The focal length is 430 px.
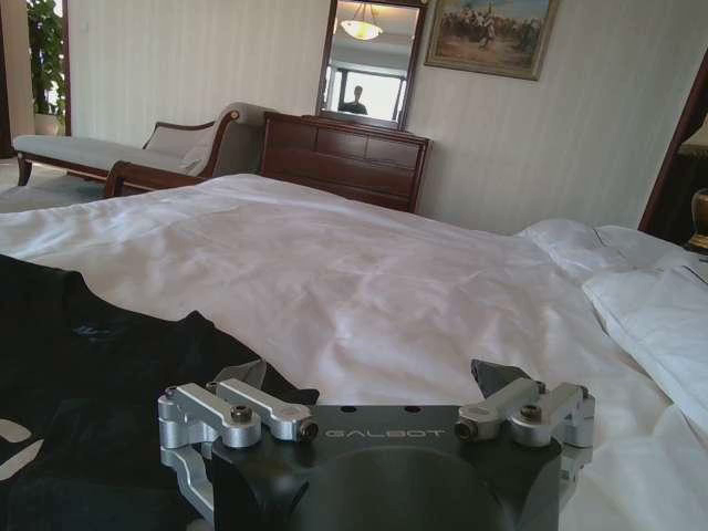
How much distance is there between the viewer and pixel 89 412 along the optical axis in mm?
331

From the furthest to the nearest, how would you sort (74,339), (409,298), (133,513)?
(409,298) > (74,339) > (133,513)

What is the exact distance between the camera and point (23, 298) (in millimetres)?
463

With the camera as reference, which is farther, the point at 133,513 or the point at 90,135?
the point at 90,135

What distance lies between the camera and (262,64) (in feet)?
11.09

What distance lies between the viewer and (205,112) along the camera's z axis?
3.60 meters

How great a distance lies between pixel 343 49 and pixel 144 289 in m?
3.10

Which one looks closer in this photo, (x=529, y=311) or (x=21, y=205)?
(x=529, y=311)

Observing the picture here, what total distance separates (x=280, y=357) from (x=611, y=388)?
390mm

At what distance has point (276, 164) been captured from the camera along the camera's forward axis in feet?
10.04

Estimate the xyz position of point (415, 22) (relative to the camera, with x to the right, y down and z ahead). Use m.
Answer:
(0.467, -1.726, 3.014)

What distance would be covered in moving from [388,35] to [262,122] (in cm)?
109.5

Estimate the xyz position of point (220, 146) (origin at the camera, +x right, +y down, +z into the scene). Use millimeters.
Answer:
(-855, -817, 2887)

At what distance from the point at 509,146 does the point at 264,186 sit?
7.647 feet

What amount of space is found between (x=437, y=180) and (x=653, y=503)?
122.34 inches

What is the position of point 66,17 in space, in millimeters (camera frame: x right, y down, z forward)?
(-2400, -2147, 3660)

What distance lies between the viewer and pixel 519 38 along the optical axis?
2.91 metres

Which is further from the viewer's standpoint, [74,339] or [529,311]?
[529,311]

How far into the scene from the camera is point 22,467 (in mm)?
280

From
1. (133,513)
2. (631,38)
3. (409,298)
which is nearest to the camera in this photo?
(133,513)

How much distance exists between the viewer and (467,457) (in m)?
0.12

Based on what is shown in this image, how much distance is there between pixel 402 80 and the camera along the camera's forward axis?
10.296ft

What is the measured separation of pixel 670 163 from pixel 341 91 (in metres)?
2.30
